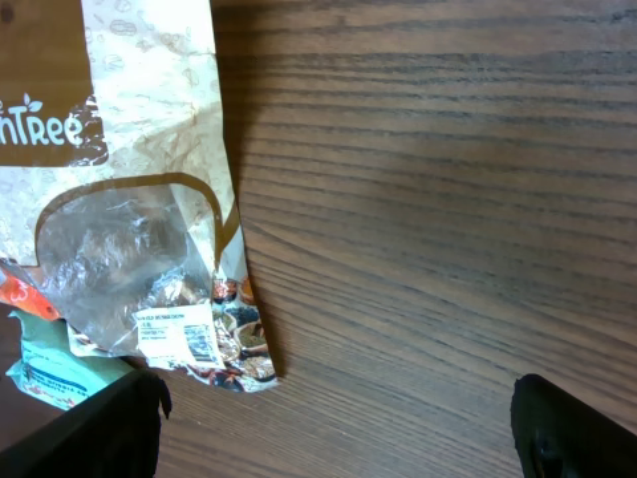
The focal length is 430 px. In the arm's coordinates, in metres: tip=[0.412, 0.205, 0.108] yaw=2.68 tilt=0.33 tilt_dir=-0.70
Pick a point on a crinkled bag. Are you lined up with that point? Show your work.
Crinkled bag: at (77, 157)
Spot straight below the gripper: (427, 233)
Gap right in the picture ≈ -0.126 m
Gap up in the picture ≈ 0.036 m
Picture right, in the arm's axes = (cos(yaw), sin(yaw)) = (cos(2.68), sin(2.68)) = (-0.895, 0.445)
Picture up, in the arm's axes = (-sin(yaw), cos(yaw)) = (-0.445, -0.895)
Move = gap right × picture right + gap up × picture up = -0.126 × (-0.895, 0.445) + 0.036 × (-0.445, -0.895) = (0.097, -0.088) m
Goal = tip + move = (0.412, 0.205) + (0.097, -0.088) = (0.509, 0.117) m
Length of the move = √(0.097² + (-0.088)²) = 0.131 m
Lined up (within 0.02 m)? 0.131 ≥ 0.02, so no
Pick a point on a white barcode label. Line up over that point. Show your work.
White barcode label: at (178, 339)
Spot straight below the gripper: (427, 233)
Gap right in the picture ≈ -0.128 m
Gap up in the picture ≈ -0.069 m
Picture right, in the arm's axes = (cos(yaw), sin(yaw)) = (cos(2.68), sin(2.68)) = (-0.895, 0.445)
Picture up, in the arm's axes = (-sin(yaw), cos(yaw)) = (-0.445, -0.895)
Move = gap right × picture right + gap up × picture up = -0.128 × (-0.895, 0.445) + (-0.069) × (-0.445, -0.895) = (0.145, 0.005) m
Goal = tip + move = (0.412, 0.205) + (0.145, 0.005) = (0.557, 0.210) m
Length of the move = √(0.145² + 0.005²) = 0.145 m
Lined up to begin with (within 0.02 m)? 0.145 ≥ 0.02, so no
